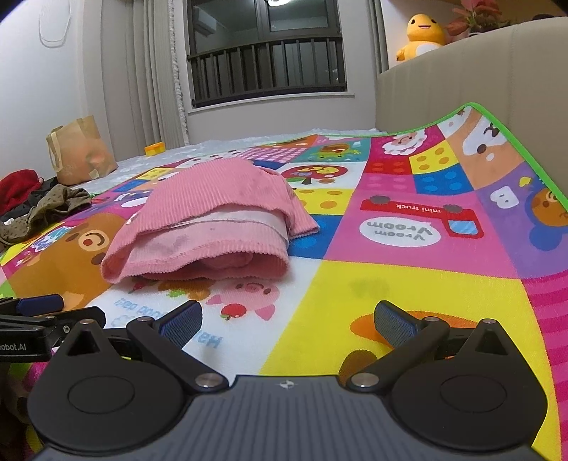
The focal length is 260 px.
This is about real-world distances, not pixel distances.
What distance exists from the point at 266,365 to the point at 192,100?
98.17 inches

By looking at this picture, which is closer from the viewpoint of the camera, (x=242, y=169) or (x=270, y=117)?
(x=242, y=169)

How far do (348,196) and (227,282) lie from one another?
229 mm

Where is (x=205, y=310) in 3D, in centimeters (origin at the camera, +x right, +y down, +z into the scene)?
(-6.0, 5.1, 18.5)

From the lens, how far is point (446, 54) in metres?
0.437

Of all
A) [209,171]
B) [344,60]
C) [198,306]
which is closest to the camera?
[198,306]

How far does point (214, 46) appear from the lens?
1.848 m

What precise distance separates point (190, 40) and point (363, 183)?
7.934 feet

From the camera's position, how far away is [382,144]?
0.617 meters

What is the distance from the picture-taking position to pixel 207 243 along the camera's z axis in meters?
0.203

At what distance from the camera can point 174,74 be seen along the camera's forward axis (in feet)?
6.035

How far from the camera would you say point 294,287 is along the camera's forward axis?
0.205 metres

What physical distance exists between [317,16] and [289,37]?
33.5 centimetres

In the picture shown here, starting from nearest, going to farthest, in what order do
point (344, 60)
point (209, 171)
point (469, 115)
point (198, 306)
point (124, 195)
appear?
point (198, 306) → point (209, 171) → point (469, 115) → point (124, 195) → point (344, 60)

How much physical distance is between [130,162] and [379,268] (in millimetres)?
1401

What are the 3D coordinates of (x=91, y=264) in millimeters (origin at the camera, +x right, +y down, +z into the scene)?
(-231, 27, 252)

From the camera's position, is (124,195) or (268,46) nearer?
(124,195)

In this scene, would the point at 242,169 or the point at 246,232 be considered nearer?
the point at 246,232

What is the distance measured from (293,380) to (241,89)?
2.455 metres

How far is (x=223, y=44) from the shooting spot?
183.9 cm

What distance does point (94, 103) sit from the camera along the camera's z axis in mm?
1433

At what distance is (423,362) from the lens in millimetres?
65

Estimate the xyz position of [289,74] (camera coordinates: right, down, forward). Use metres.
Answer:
(0.022, -1.448, 1.978)
